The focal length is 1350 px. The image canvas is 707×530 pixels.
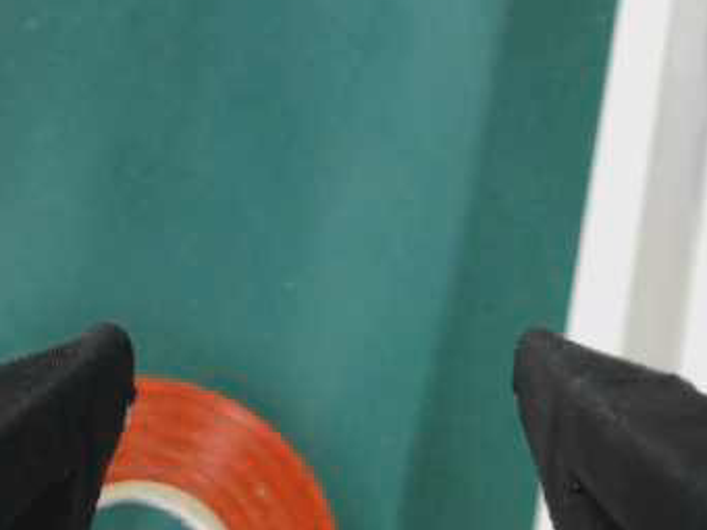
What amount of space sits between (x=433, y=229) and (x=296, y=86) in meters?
0.042

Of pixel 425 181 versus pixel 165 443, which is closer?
pixel 165 443

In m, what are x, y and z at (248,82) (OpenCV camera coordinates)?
(-0.022, -0.038, 0.282)

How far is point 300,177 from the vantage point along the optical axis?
28.0cm

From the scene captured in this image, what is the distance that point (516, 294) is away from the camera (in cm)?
28.5

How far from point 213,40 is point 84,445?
160 mm

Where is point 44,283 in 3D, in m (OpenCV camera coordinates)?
(-0.059, 0.004, 0.261)

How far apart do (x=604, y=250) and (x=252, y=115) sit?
0.080 metres

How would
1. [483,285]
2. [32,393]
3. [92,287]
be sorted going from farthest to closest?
[483,285], [92,287], [32,393]

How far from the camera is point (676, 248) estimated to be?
0.969 feet

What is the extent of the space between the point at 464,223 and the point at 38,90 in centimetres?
9.1

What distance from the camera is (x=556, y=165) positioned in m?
0.296

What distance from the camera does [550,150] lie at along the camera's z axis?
0.296m

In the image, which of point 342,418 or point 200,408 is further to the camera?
point 342,418

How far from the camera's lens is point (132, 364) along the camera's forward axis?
153mm

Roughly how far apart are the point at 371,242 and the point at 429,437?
4.2cm

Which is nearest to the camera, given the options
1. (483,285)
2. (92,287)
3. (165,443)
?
(165,443)

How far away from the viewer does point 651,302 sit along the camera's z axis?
291 mm

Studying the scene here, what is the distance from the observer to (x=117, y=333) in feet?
0.489

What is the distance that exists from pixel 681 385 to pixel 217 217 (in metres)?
0.160

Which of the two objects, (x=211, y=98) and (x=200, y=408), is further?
(x=211, y=98)

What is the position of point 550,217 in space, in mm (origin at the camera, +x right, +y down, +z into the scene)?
(42, -10, 292)

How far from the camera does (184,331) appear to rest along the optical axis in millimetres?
265
